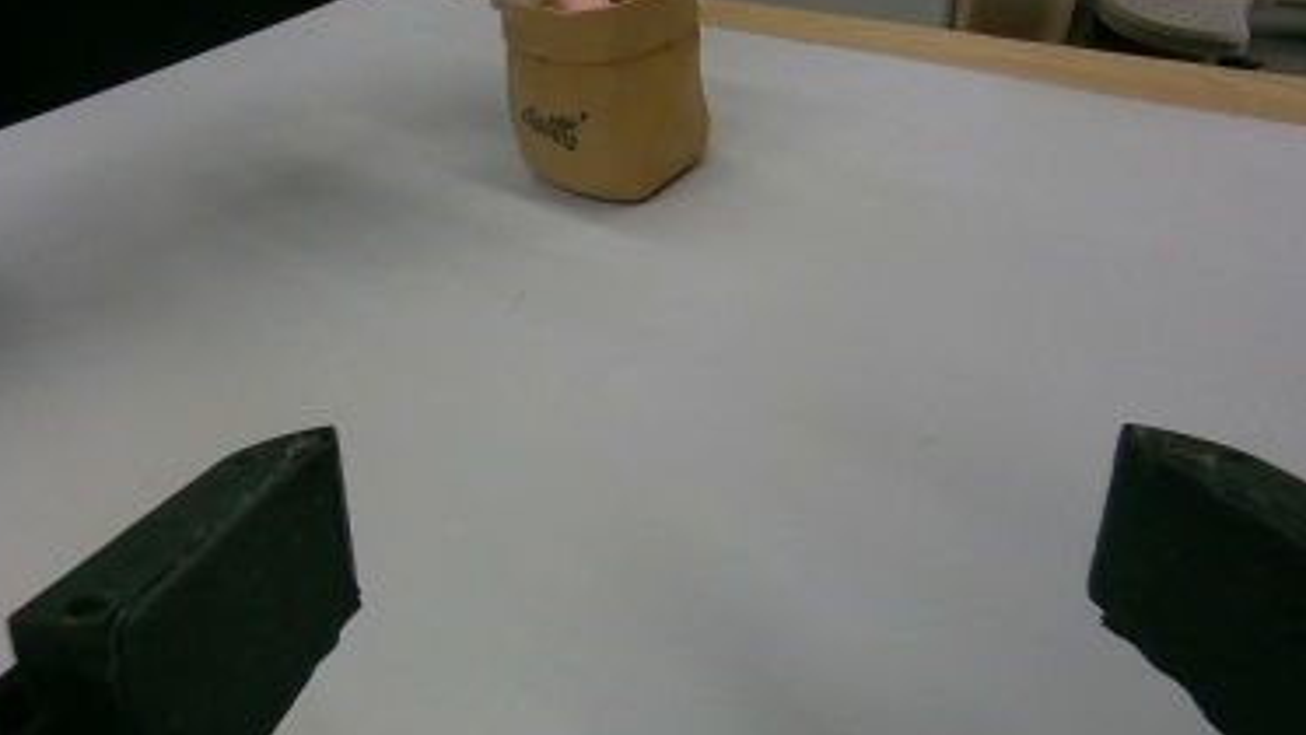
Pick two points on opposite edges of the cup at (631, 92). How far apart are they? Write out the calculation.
Real size ≈ 7.7 cm
Edges: (509, 92), (702, 92)
Apparent size = 702 - 509 = 193 px
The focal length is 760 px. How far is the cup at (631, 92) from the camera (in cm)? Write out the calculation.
Depth = focal length * real size / apparent size = 760 * 7.7 / 193 = 30.3 cm
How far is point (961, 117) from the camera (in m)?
0.330
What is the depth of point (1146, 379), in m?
0.207
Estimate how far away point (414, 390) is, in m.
0.246
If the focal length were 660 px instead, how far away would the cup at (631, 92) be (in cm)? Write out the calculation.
Depth = focal length * real size / apparent size = 660 * 7.7 / 193 = 26.3 cm
